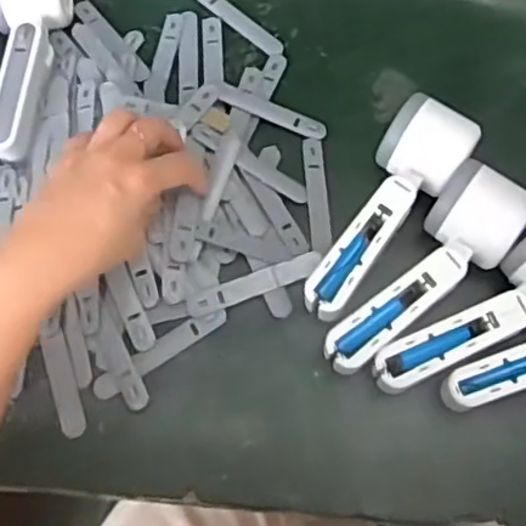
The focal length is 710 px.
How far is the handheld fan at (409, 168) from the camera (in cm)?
47.5
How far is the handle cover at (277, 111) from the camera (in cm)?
52.9
